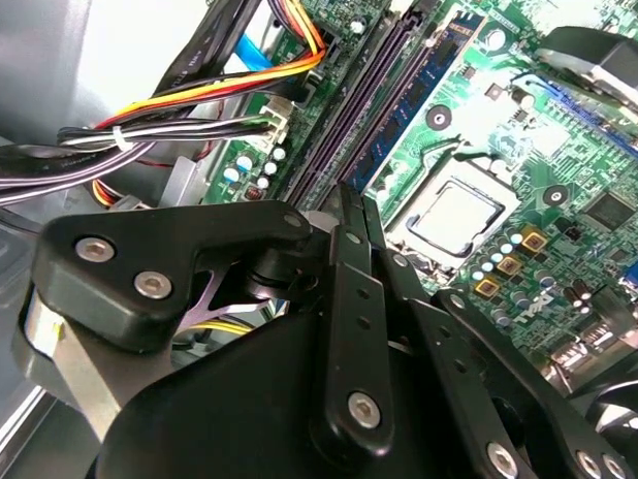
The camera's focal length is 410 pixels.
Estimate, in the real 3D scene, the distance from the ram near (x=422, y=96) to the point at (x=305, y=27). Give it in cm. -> 6.7
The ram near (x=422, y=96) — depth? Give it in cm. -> 18.4
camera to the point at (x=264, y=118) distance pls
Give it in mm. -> 170
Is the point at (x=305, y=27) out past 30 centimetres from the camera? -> no
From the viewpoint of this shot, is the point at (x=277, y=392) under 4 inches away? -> yes
